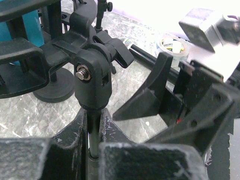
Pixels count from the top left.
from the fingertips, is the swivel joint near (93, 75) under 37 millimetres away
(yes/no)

No

